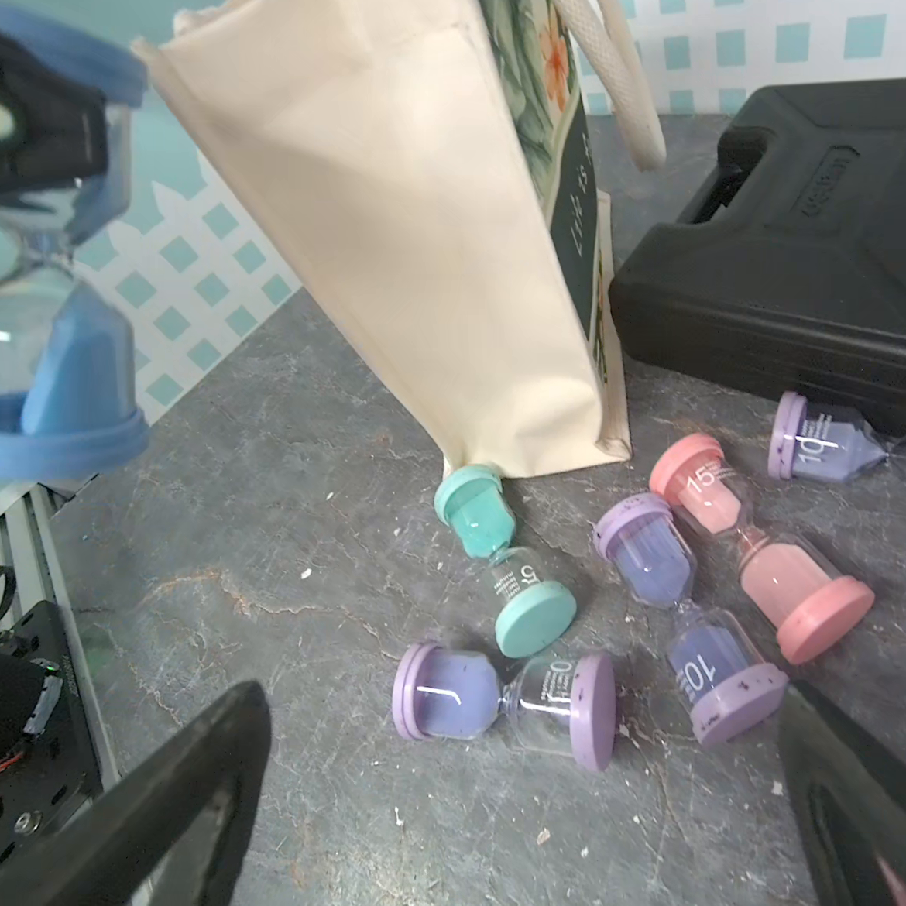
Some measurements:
Q1. How far away along the pointing direction is the loose hourglasses at (757, 556) from the gripper fingertips in millimeters? Leave out the unit.
A1. 117

Q2. What left-right shift would put the TCP in line with the loose hourglasses at (757, 556) in millimeters?
A2. right by 100

